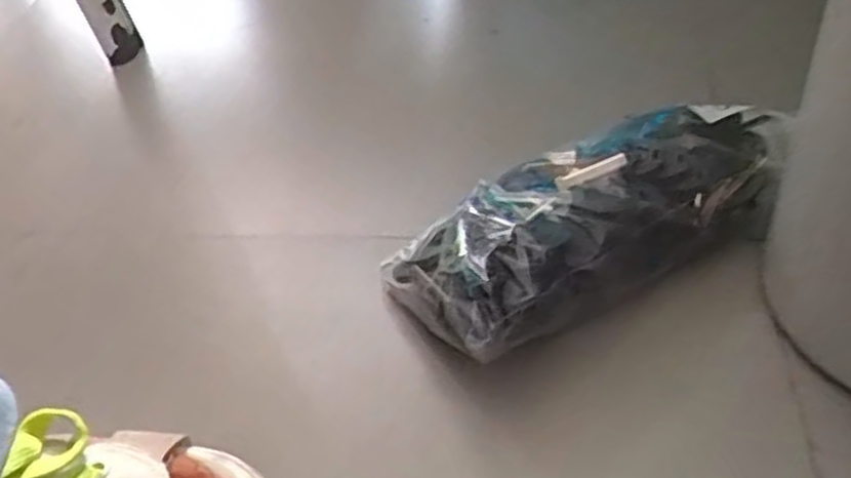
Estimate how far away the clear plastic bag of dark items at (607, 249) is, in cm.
46.2
